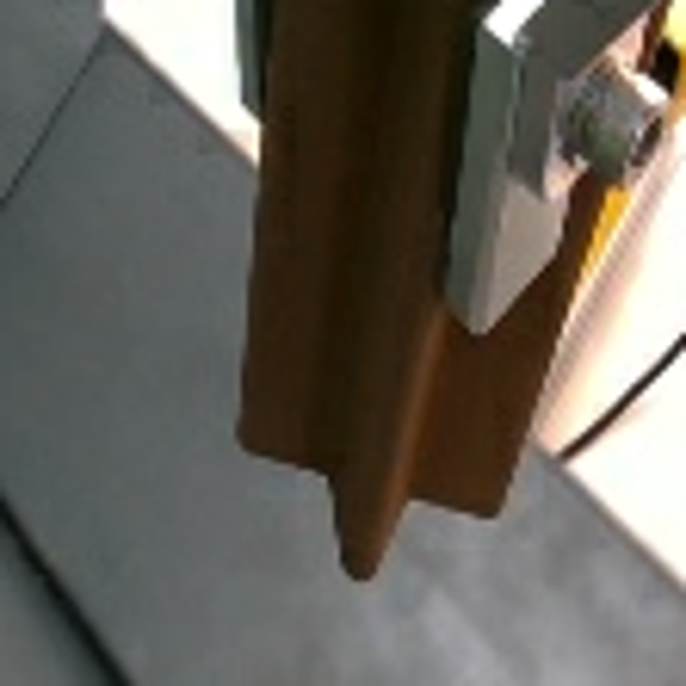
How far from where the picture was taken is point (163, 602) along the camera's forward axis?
418mm

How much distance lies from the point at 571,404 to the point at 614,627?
15.5cm

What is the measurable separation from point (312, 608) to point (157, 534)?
0.075 m

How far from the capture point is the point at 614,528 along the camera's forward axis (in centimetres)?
44.7

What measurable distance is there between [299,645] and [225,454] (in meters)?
0.083

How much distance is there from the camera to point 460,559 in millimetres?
433

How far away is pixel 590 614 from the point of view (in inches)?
16.58

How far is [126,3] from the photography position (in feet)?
2.464

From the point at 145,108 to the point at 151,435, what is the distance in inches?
7.13

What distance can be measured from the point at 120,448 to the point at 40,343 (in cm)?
6.8

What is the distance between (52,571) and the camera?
1.393 ft

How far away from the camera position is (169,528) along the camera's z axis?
436 millimetres

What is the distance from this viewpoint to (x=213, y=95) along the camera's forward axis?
0.711 meters

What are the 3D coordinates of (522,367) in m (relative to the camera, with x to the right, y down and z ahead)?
(0.030, 0.003, 0.163)

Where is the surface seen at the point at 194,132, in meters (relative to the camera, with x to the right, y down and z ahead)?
(-0.087, -0.092, 0.567)

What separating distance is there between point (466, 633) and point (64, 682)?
169mm

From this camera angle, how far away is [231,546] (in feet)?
1.419

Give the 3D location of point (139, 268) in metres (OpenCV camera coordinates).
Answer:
(-0.108, -0.029, 0.514)
